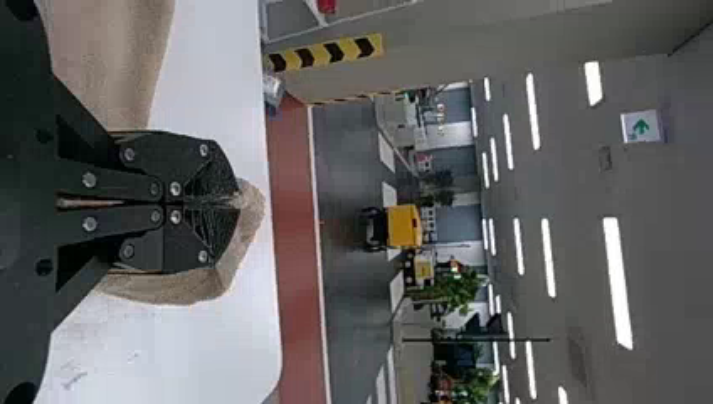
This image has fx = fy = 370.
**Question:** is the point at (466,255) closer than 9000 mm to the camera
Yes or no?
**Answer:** no

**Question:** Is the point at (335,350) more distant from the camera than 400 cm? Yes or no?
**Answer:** no

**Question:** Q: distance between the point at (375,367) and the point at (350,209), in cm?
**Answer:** That's roughly 214.9 cm.

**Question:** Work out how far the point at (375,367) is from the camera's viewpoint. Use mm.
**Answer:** The camera is 4769 mm from the point at (375,367).

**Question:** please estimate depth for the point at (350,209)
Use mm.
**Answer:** 4352 mm.

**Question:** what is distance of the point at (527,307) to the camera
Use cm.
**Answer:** The point at (527,307) sits about 777.3 cm away.

